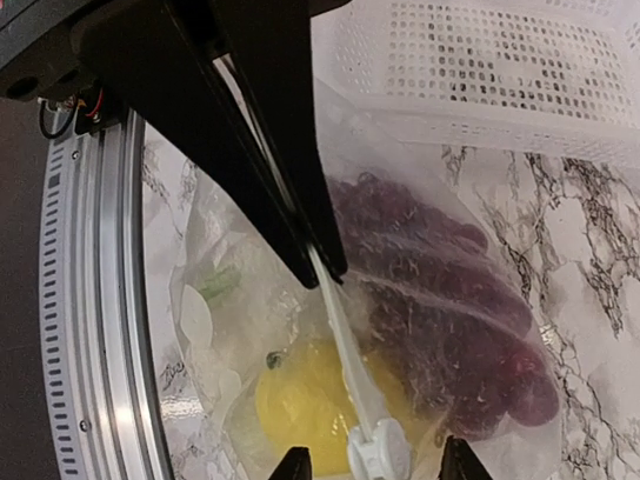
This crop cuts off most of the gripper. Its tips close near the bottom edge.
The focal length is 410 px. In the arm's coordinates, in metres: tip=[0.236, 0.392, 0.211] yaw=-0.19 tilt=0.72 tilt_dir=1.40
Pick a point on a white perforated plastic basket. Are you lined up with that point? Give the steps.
White perforated plastic basket: at (581, 68)
Going straight down, the gripper lands at: (371, 465)
Offset right in the image ≈ 0.224 m
Offset up in the image ≈ 0.308 m
Image right, in the arm's axes = (cos(yaw), sin(yaw)) = (cos(-0.19), sin(-0.19)) = (0.982, -0.189)
Image up, in the arm's axes = (-sin(yaw), cos(yaw)) = (0.189, 0.982)
Move = offset right × image right + offset up × image up = 0.224 × (0.982, -0.189) + 0.308 × (0.189, 0.982) = (0.278, 0.260) m
Target = tip + move = (0.236, 0.392) + (0.278, 0.260) = (0.514, 0.652) m
Length of the move = √(0.278² + 0.260²) = 0.381 m
Lined up (within 0.02 m)? 0.381 ≥ 0.02, so no
